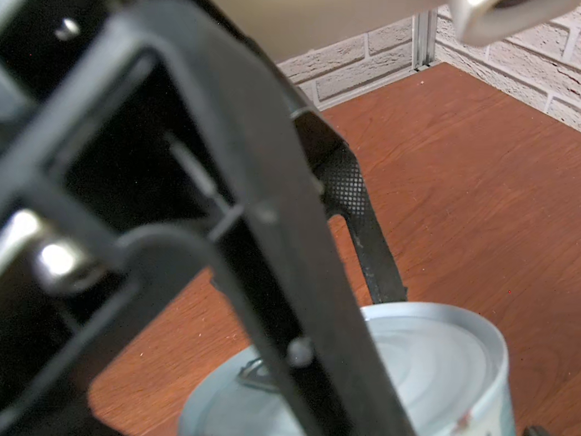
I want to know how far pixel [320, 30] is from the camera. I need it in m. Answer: It's roughly 0.089 m from the lens.
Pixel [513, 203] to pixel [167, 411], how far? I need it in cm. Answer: Best guess: 42.1 cm.
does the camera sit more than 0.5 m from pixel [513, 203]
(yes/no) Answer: No
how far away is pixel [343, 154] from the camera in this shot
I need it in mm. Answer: It's about 124 mm away.
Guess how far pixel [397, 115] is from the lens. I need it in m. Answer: Depth: 0.601 m.
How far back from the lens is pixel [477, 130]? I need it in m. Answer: Roughly 0.530 m from the viewpoint.
